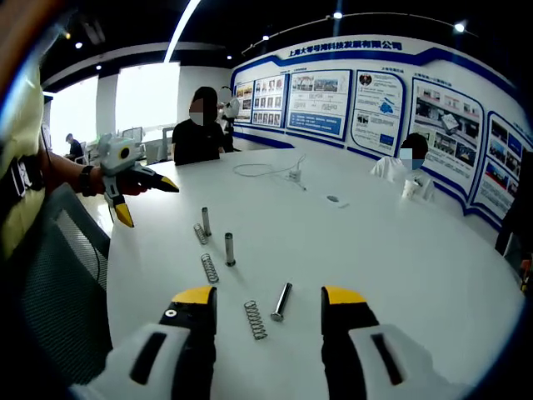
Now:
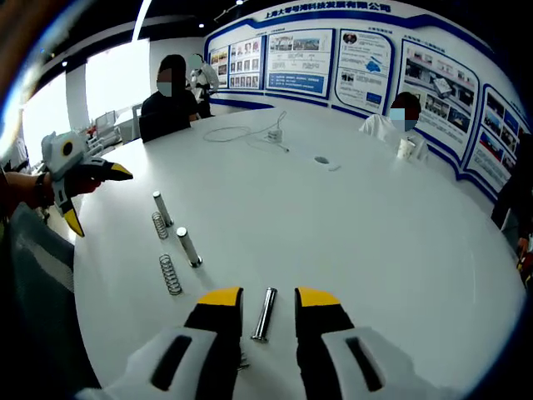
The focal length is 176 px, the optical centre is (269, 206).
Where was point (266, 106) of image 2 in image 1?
[287, 145]
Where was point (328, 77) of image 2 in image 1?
[345, 118]
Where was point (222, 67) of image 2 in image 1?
[247, 101]
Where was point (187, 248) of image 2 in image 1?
[229, 249]
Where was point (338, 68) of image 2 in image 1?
[354, 110]
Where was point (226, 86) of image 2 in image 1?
[250, 121]
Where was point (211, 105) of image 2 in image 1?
[234, 138]
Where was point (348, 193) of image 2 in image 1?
[352, 225]
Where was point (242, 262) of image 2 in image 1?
[267, 265]
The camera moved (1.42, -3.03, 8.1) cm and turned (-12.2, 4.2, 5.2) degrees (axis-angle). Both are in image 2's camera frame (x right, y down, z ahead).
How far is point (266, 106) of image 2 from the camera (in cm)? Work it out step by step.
Same point in image 1: (287, 145)
Lens distortion: too large to triangulate
Depth ≈ 265.0 cm
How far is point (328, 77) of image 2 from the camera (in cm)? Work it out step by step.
Same point in image 1: (345, 118)
Lens distortion: too large to triangulate
Depth ≈ 165.4 cm
